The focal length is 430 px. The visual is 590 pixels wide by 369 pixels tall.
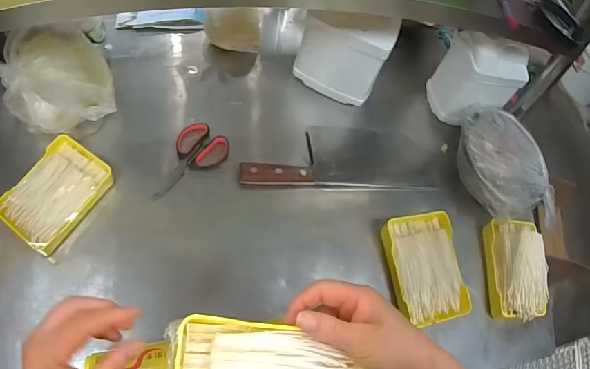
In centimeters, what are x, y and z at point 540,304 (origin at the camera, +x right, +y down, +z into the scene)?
(43.3, 17.9, 61.7)

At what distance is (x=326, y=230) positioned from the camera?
0.65 metres

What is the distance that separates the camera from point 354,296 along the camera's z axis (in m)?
0.35

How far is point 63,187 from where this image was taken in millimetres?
554

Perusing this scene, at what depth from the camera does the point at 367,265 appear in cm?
63.6

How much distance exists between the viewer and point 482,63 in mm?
637

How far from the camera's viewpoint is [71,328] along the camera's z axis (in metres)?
0.25

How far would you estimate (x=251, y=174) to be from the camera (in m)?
0.65

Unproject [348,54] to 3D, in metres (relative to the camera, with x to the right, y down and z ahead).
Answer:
(0.092, -0.201, 0.642)

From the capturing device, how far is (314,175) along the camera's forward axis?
67.0 centimetres

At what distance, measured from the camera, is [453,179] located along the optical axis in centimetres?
76.0
